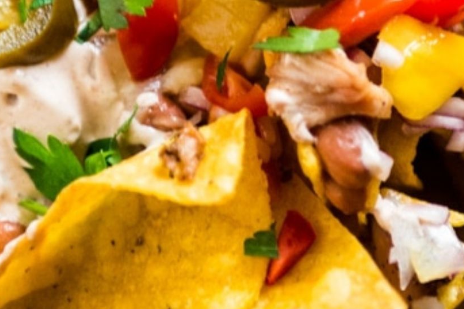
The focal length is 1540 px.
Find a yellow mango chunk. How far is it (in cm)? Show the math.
Pixel: (427, 65)
Endpoints: (392, 96), (460, 35)
Span in pixels = √((460 - 392)² + (96 - 35)²) = 91 px
True span ≈ 1.6 cm
Depth = focal length · true span / span in pixels = 1540 · 1.6 / 91 = 27.1 cm
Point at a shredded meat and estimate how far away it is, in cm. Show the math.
Pixel: (322, 91)
Endpoints: (267, 90), (390, 94)
Span in pixels = √((390 - 267)² + (94 - 90)²) = 123 px
True span ≈ 2.1 cm
Depth = focal length · true span / span in pixels = 1540 · 2.1 / 123 = 26.3 cm
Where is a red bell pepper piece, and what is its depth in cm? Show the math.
Pixel: (290, 245)
Endpoints: (270, 285), (304, 217)
Span in pixels = √((304 - 270)² + (285 - 217)²) = 76 px
True span ≈ 1.3 cm
Depth = focal length · true span / span in pixels = 1540 · 1.3 / 76 = 26.3 cm
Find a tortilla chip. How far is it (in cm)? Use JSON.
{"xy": [141, 284], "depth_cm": 27.1}
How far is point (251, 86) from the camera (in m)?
0.273
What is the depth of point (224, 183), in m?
0.255
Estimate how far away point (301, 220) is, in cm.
26.9
